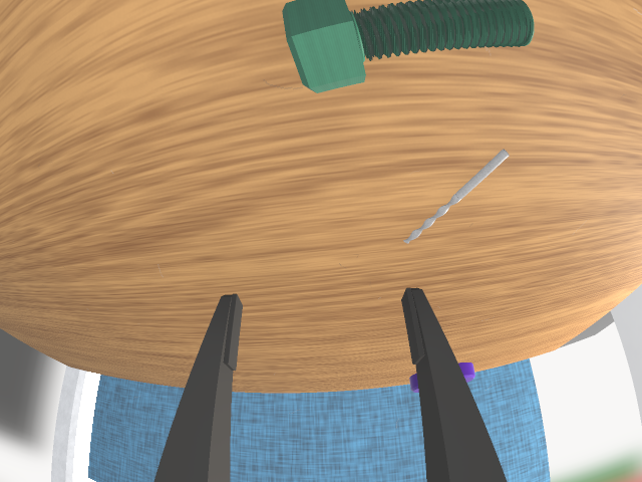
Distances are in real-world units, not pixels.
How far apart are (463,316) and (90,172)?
0.753ft

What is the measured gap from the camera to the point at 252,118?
0.074 m

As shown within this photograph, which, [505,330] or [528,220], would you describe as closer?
[528,220]

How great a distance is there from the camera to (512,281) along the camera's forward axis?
15.4 centimetres

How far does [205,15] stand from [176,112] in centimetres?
2.9

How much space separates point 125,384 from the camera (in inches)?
21.93

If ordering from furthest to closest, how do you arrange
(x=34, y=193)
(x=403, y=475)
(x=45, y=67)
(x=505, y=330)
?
(x=403, y=475)
(x=505, y=330)
(x=34, y=193)
(x=45, y=67)

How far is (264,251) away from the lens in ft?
0.400

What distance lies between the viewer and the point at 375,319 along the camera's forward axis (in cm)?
18.4

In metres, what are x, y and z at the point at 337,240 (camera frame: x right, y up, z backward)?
(0.007, 0.000, -0.117)

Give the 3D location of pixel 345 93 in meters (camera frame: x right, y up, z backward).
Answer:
(0.006, 0.038, -0.069)

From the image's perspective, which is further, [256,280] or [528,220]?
[256,280]

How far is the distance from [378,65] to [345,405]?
56.1 cm

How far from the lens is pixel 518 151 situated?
0.266 feet

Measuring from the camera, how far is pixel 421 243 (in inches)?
4.74

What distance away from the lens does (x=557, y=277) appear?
0.156 m

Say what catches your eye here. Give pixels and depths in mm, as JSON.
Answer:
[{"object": "bolt", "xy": [394, 30], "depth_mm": 45}]

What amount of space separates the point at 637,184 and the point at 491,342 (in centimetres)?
22.1
